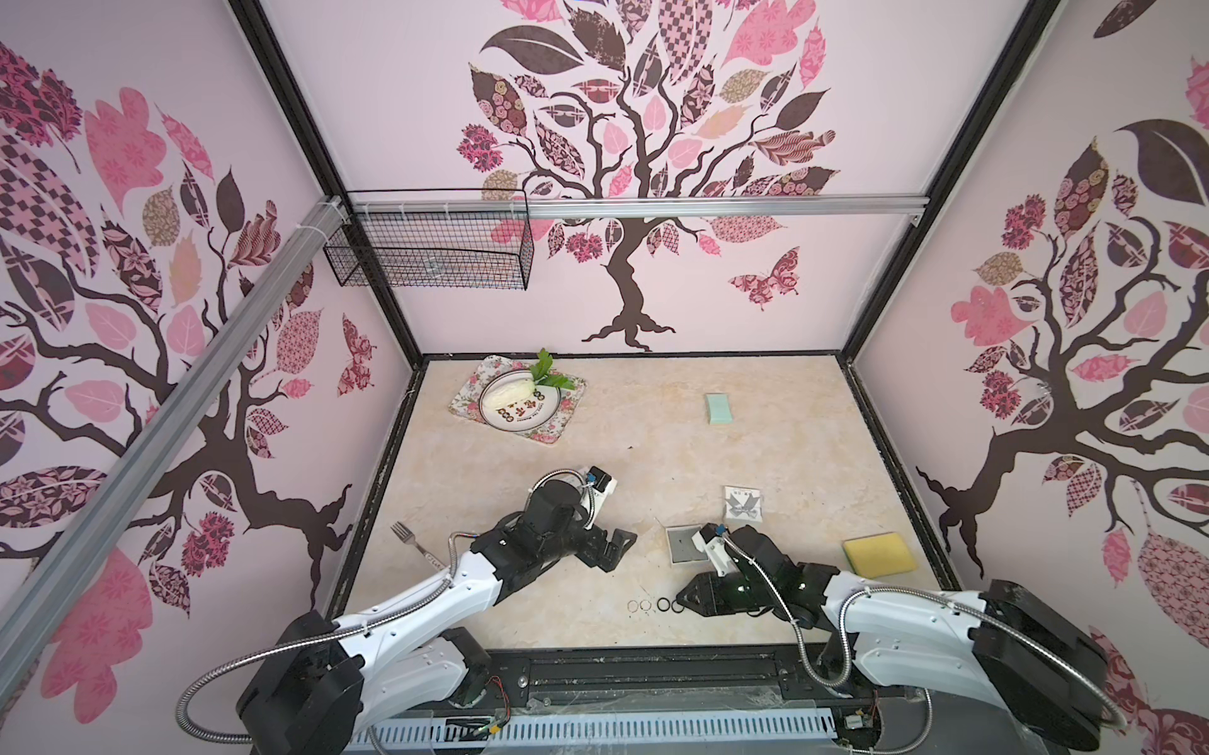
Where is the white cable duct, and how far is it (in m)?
(650, 728), 0.713 m
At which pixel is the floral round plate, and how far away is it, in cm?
(511, 401), 109.6 cm
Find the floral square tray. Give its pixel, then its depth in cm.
(503, 393), 108.2 cm
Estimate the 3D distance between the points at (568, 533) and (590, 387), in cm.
51.7
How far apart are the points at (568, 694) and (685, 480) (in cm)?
45.2
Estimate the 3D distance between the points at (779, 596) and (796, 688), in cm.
23.1
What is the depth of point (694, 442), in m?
1.053
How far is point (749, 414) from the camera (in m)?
1.112
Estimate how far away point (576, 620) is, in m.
0.818
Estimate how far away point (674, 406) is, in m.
1.132
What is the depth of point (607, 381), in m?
1.172
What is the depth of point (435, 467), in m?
1.015
